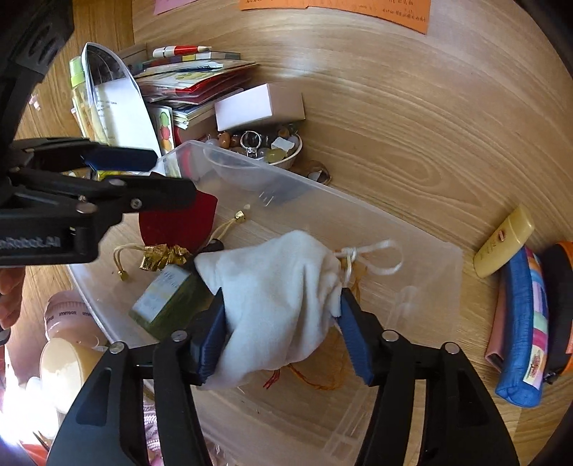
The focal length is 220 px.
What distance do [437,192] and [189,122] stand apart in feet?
0.93

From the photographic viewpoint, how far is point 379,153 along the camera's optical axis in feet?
0.73

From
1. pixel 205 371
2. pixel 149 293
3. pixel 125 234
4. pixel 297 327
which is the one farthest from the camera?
pixel 125 234

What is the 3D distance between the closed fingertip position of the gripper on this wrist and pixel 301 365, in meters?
0.06

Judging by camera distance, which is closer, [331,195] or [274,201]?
[331,195]

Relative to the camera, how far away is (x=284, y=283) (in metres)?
0.10

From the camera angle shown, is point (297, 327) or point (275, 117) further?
point (275, 117)

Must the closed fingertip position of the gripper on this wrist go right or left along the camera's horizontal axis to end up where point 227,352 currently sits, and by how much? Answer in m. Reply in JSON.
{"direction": "left", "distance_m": 0.024}

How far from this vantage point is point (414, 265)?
0.487 feet

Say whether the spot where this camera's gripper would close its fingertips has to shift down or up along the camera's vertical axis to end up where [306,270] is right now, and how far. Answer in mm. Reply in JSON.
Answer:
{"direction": "up", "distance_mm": 22}

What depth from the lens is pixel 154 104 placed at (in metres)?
0.18

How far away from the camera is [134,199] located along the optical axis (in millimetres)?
82

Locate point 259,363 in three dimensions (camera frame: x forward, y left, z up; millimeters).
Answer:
(82, 10, -52)

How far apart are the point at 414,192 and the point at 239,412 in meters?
0.28

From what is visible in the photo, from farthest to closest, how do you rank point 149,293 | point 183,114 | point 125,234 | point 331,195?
point 125,234 > point 183,114 > point 331,195 > point 149,293

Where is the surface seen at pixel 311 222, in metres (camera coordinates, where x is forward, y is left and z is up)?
(0.183, -0.024, 0.013)

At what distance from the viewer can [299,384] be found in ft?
0.45

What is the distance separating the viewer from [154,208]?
9.9 centimetres

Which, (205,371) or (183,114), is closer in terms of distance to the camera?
(205,371)

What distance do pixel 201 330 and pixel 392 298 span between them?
0.541 ft

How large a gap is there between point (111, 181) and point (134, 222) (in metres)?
0.19

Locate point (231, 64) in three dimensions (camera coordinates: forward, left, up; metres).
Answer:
(0.176, 0.054, 0.184)

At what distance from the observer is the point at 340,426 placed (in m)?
0.11

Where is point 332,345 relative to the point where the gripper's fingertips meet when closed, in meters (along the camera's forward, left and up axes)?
(0.025, -0.037, -0.046)

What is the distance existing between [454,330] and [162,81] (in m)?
0.39

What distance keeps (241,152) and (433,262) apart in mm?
197

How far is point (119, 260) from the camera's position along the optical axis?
0.17 metres
